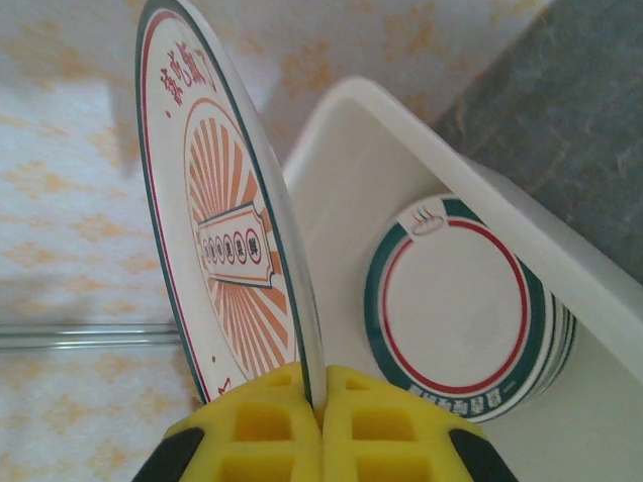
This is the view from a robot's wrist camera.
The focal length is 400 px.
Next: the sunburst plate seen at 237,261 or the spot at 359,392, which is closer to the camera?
The spot at 359,392

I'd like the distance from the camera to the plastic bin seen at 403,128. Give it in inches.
8.4 in

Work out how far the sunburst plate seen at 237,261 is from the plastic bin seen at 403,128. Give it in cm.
11.9 cm

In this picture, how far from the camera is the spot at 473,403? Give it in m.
0.298 m

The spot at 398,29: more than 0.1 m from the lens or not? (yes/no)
Yes

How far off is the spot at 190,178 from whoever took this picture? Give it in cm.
17.0 cm

